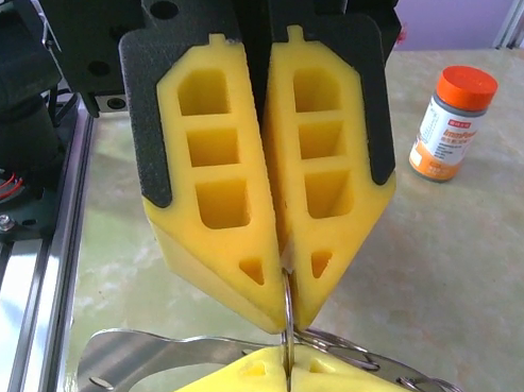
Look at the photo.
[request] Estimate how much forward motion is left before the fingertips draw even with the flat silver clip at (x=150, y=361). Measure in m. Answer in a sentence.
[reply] The forward offset of the flat silver clip at (x=150, y=361) from the gripper's fingertips along the gripper's pointing direction is 0.047 m.
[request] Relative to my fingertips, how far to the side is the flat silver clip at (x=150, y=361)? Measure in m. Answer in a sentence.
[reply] Measured left/right from the fingertips, the flat silver clip at (x=150, y=361) sits 0.051 m to the left.
